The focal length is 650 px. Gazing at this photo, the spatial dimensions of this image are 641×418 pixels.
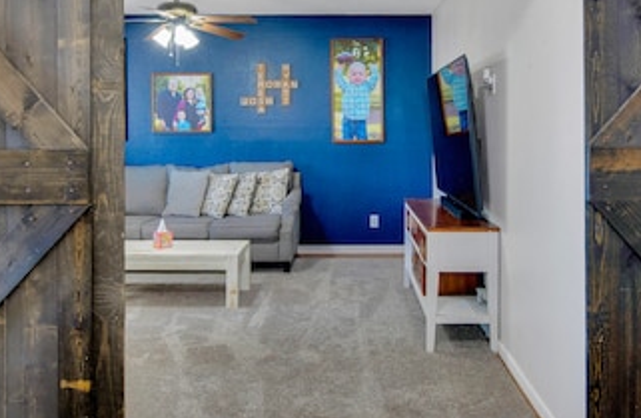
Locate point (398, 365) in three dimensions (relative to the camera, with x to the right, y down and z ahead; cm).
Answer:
(44, 84, 365)

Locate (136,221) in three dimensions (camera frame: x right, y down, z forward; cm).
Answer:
(-164, 9, 619)

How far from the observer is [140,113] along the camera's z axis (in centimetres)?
698

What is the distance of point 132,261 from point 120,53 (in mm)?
2863

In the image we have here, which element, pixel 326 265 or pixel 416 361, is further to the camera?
pixel 326 265

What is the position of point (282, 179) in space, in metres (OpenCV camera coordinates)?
(-0.35, -0.31, 6.47)

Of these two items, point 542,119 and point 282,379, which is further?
point 282,379

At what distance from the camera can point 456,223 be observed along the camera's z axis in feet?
13.1

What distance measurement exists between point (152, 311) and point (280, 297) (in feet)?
3.08

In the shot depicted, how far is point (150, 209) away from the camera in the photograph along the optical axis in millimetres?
6530

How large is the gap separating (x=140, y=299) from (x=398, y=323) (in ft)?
6.62

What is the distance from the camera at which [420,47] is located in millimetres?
6628

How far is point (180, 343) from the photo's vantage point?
4.14m

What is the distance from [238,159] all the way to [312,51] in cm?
137

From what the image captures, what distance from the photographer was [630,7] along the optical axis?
1.95 m

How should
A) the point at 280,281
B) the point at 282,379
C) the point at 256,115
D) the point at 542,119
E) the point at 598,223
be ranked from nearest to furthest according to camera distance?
the point at 598,223, the point at 542,119, the point at 282,379, the point at 280,281, the point at 256,115

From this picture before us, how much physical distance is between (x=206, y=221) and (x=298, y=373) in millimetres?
2791

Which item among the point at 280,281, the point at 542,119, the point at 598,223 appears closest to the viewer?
the point at 598,223

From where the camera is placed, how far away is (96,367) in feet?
7.44

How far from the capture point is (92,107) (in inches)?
86.1

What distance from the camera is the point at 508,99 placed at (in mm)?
3453

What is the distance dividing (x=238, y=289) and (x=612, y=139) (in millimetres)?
3521

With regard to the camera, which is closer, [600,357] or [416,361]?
[600,357]
